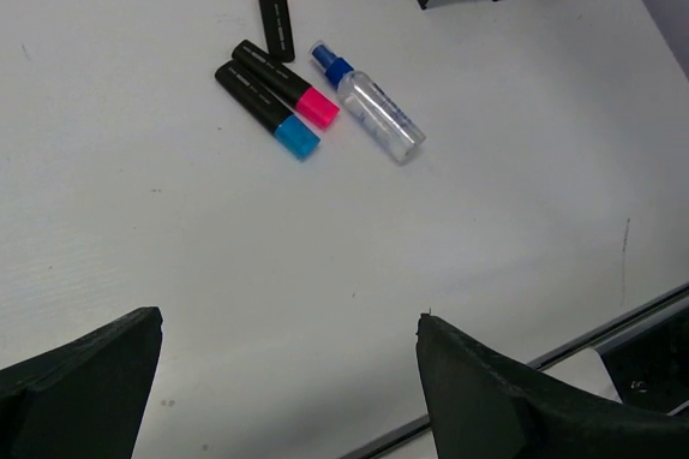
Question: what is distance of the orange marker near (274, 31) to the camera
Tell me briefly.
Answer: In this image, the depth of the orange marker near (274, 31) is roughly 421mm.

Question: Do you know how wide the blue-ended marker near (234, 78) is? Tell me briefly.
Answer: To grasp the blue-ended marker near (234, 78), the gripper must open about 24mm.

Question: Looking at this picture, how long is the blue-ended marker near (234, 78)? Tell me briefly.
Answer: The estimate for the length of the blue-ended marker near (234, 78) is 104mm.

